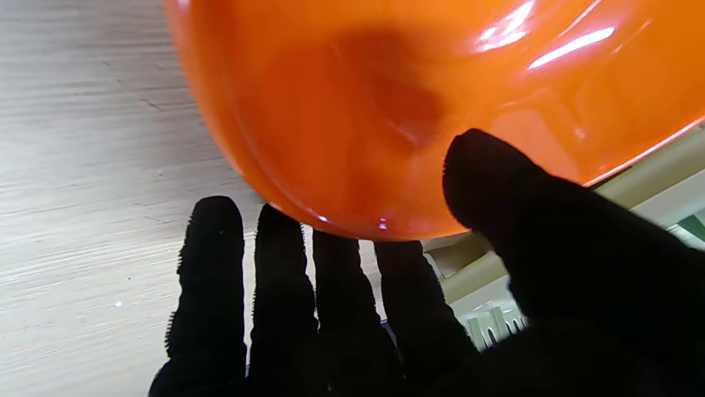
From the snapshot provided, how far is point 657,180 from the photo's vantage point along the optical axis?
0.17m

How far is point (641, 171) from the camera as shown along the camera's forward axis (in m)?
0.18

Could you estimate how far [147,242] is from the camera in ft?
0.47

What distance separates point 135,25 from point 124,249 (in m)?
0.10

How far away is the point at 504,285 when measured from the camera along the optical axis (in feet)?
0.72

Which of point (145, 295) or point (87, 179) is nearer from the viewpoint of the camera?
point (87, 179)

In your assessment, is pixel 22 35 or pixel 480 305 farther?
pixel 480 305

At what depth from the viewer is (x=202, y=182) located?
12.4 cm

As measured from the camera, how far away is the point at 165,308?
20.6 cm

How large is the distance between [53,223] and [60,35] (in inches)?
2.97

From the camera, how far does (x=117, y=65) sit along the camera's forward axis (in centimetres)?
8.0

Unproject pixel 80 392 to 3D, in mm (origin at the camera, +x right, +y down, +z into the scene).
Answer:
(-244, 174, 295)

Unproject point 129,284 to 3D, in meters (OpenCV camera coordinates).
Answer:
(-0.113, 0.043, 0.168)

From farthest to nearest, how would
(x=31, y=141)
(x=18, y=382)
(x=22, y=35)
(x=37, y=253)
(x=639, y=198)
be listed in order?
(x=18, y=382) → (x=639, y=198) → (x=37, y=253) → (x=31, y=141) → (x=22, y=35)

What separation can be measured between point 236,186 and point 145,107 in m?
0.05

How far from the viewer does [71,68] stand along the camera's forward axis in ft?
0.25

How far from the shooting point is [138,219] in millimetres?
130

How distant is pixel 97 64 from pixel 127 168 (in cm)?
3.8

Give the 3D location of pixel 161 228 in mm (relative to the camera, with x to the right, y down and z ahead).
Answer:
(-79, 12, 139)

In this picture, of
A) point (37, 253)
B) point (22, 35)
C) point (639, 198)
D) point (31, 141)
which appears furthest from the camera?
point (639, 198)

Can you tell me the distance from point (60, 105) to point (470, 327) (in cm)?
25.9

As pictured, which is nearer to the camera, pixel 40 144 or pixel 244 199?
pixel 40 144

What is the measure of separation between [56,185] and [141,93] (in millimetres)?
46
